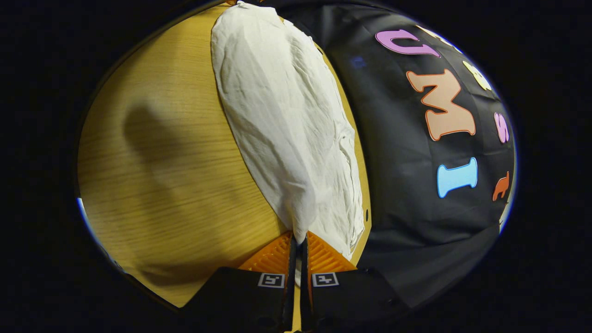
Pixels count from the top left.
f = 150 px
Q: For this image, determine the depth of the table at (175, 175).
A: 2.5 inches
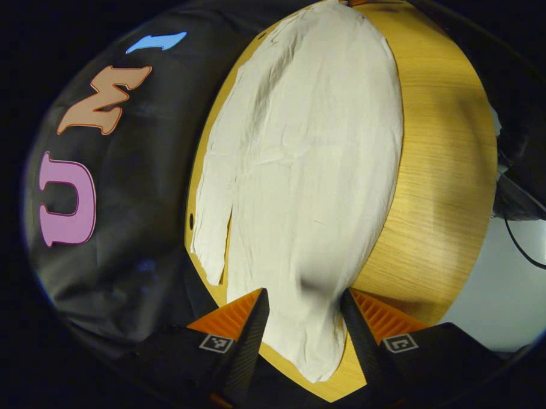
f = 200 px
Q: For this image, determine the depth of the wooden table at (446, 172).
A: 3.0 inches
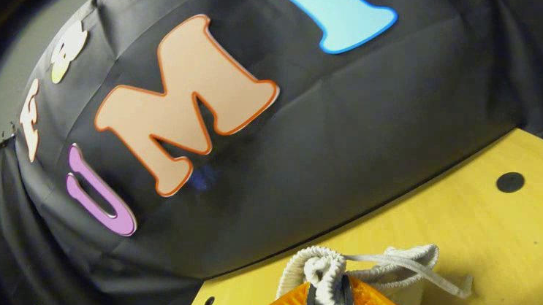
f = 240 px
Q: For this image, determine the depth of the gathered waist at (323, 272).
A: 4.9 inches
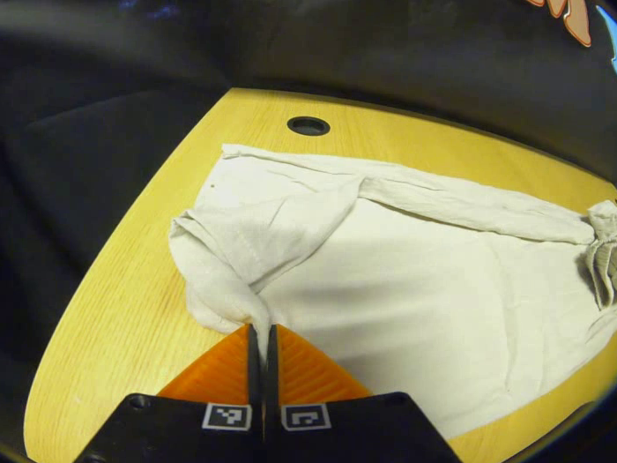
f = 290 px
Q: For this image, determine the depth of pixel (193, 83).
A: 13.5 inches
